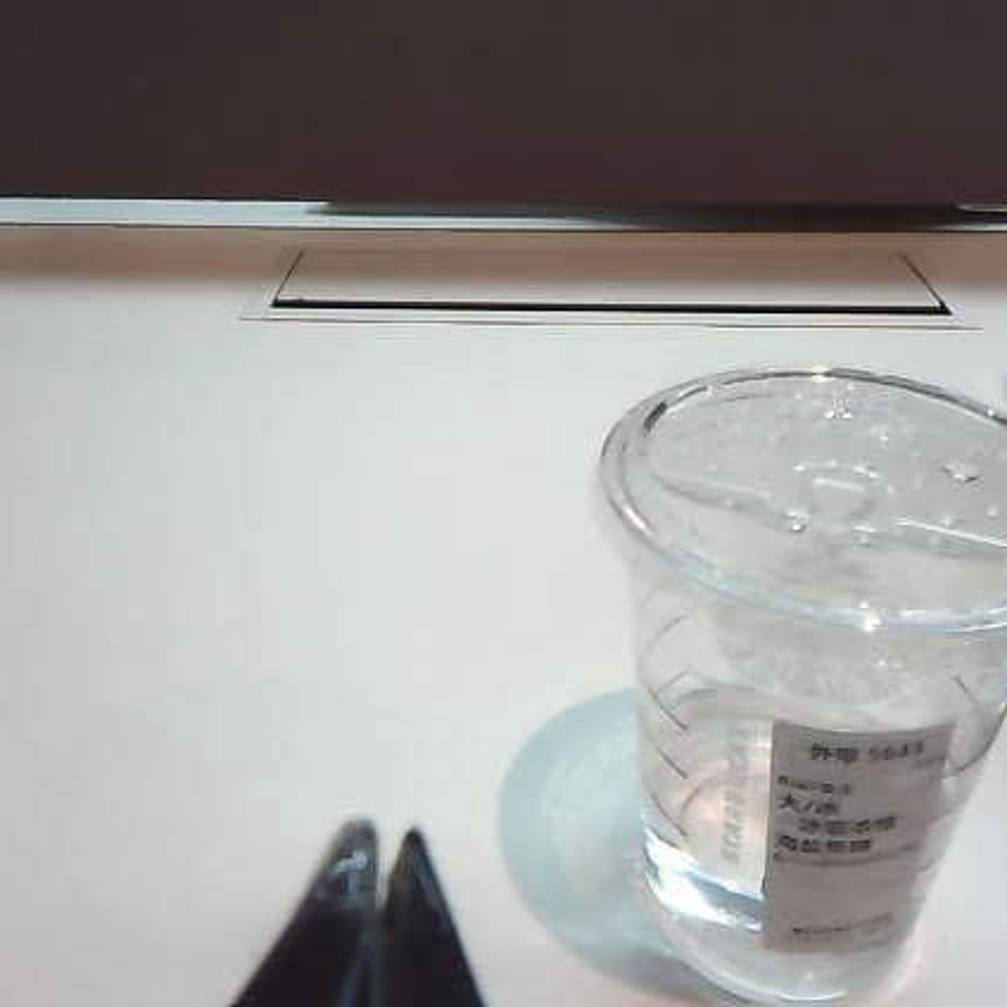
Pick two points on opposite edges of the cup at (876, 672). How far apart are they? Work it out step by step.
True size ≈ 12.9 cm
Edge pixels: (842, 369), (906, 938)
Apparent size = sqrt((906 - 842)^2 + (938 - 369)^2) = 573 px
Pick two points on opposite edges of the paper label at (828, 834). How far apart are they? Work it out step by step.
True size ≈ 3.2 cm
Edge pixels: (768, 831), (925, 841)
Apparent size = sqrt((925 - 768)^2 + (841 - 831)^2) = 157 px
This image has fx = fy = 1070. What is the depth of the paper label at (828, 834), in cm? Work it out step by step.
Distance = focal length * true size / apparent size = 1070 * 3.2 / 157 = 21.8 cm
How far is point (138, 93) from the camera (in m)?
0.693
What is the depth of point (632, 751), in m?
0.320
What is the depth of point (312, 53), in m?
0.672
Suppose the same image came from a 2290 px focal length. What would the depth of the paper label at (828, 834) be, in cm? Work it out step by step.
Distance = focal length * true size / apparent size = 2290 * 3.2 / 157 = 46.7 cm
